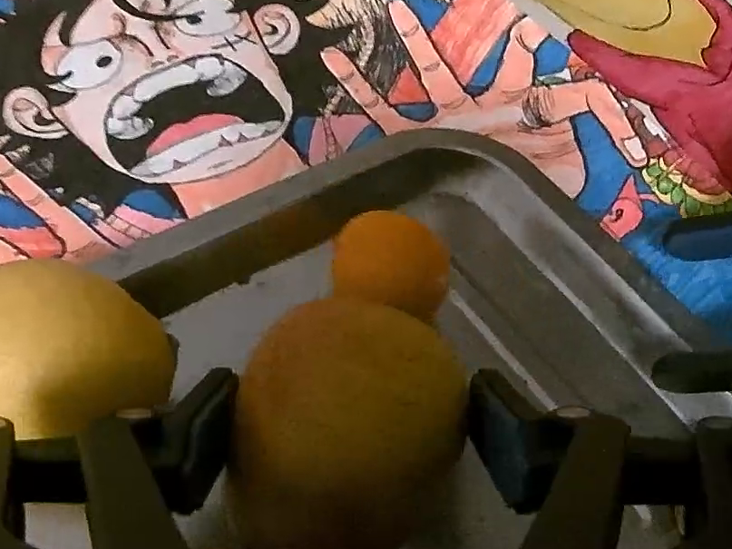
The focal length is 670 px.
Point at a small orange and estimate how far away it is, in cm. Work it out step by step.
Location: (392, 265)
Opposite edges: (333, 243), (449, 279)
Size in pixels = √((449 − 333)² + (279 − 243)²) = 121 px
Actual size ≈ 3.5 cm
Distance = focal length × actual size / size in pixels = 670 × 3.5 / 121 = 19.4 cm
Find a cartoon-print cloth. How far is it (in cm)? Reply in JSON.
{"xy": [168, 100], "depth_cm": 25.3}
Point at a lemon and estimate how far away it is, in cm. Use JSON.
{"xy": [45, 349], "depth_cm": 13.3}
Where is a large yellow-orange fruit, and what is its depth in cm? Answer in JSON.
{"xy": [354, 426], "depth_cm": 12.7}
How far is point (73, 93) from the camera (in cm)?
25.0
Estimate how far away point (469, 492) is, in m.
0.174
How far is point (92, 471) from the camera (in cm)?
8.6
